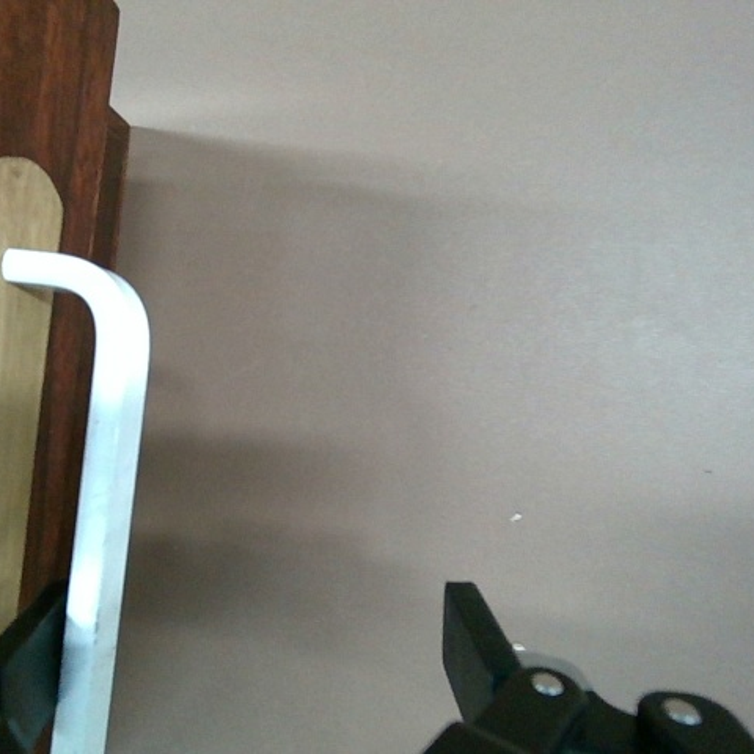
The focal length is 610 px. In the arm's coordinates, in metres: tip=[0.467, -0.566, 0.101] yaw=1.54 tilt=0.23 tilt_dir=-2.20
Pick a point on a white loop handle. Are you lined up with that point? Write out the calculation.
White loop handle: at (104, 487)
Spot straight below the gripper: (327, 531)
Gap right in the picture ≈ -0.023 m
Gap up in the picture ≈ 0.039 m
Picture right, in the arm's axes = (cos(yaw), sin(yaw)) = (cos(1.54), sin(1.54)) = (0.031, 1.000)
Picture up, in the arm's axes = (-sin(yaw), cos(yaw)) = (-1.000, 0.031)
Move = gap right · picture right + gap up · picture up = -0.023 · (0.031, 1.000) + 0.039 · (-1.000, 0.031) = (-0.040, -0.022) m
New position = tip + move = (0.467, -0.566) + (-0.040, -0.022) = (0.427, -0.588) m
Distance to move = √((-0.040)² + (-0.022)²) = 0.046 m
Lined up (within 0.02 m)? 0.046 ≥ 0.02, so no
